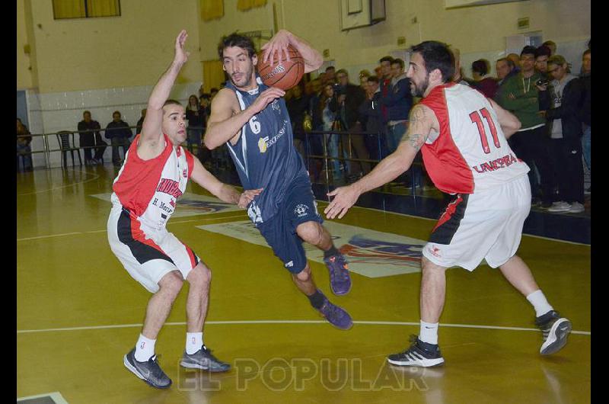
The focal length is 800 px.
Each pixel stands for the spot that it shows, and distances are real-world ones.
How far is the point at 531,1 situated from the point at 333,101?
378 cm

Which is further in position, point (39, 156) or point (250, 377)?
point (39, 156)

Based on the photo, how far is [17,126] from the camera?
22859 millimetres

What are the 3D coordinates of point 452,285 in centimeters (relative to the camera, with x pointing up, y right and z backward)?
(-73, 130, -702)

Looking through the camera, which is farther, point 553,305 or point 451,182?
point 553,305

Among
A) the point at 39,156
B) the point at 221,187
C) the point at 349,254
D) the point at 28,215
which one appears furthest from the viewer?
the point at 39,156

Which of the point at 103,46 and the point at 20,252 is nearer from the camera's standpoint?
the point at 20,252

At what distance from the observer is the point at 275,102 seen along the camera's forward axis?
542 centimetres

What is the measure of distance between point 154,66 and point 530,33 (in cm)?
1639

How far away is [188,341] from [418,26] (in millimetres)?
10419

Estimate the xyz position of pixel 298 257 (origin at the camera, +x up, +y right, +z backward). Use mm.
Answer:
(-370, -38, -5355)

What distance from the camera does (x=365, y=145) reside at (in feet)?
43.1

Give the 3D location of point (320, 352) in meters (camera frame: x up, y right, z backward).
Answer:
(-0.99, 0.10, -5.27)

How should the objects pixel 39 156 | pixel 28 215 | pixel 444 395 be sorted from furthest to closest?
pixel 39 156, pixel 28 215, pixel 444 395

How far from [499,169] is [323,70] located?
45.1 ft

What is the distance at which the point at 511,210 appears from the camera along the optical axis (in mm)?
4707

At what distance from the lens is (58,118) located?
995 inches

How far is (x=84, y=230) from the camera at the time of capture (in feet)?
36.6

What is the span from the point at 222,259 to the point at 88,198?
7015mm

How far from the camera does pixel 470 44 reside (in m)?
13.0

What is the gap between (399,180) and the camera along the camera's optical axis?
1312 cm

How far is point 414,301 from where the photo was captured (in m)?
6.51

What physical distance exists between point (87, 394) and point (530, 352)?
2.72 meters
